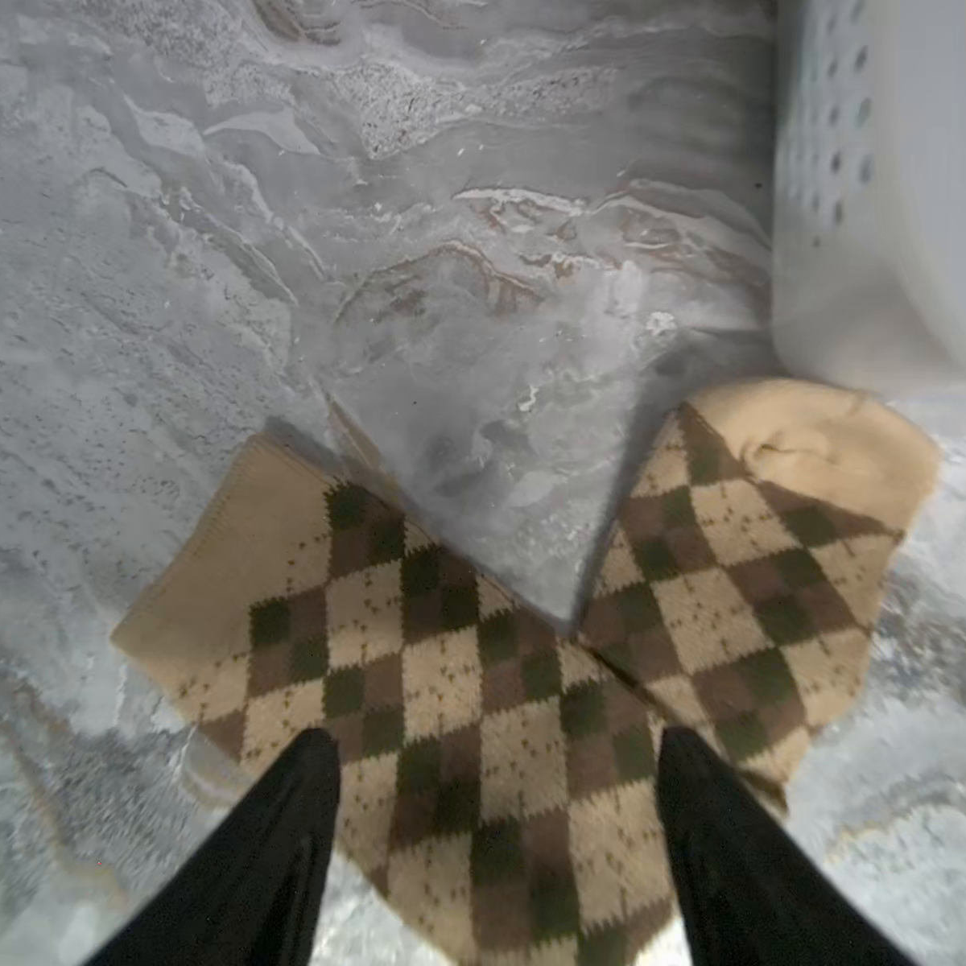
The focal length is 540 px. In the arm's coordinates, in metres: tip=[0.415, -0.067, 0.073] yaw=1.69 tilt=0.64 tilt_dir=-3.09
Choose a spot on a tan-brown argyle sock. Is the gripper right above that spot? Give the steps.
Tan-brown argyle sock: pixel (493, 637)
Going straight down, the gripper lands at: (493, 690)
Gap right in the picture ≈ 0.000 m
Gap up in the picture ≈ 0.013 m
Picture right, in the arm's axes = (cos(yaw), sin(yaw)) = (cos(1.69), sin(1.69)) = (-0.119, 0.993)
Picture up, in the arm's axes = (-sin(yaw), cos(yaw)) = (-0.993, -0.119)
Move = gap right × picture right + gap up × picture up = 0.000 × (-0.119, 0.993) + 0.013 × (-0.993, -0.119) = (-0.013, -0.002) m
New position = tip + move = (0.415, -0.067) + (-0.013, -0.002) = (0.402, -0.069) m
Distance to move = √((-0.013)² + (-0.002)²) = 0.013 m
Lined up (within 0.02 m)? 0.013 < 0.02, so yes
